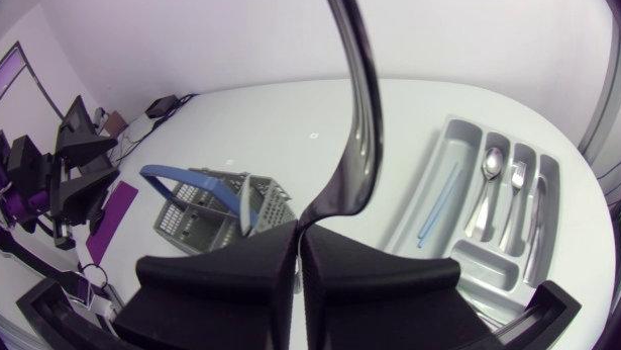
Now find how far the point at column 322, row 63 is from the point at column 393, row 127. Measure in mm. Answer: 347 millimeters.
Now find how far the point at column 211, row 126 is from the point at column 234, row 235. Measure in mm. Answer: 533 millimeters.
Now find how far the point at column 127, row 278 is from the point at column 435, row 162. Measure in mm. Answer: 789 millimeters.
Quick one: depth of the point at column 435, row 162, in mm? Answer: 358 millimeters.
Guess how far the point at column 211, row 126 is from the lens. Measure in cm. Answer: 74.4 centimeters.
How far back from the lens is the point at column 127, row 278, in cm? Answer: 43.6 centimeters.
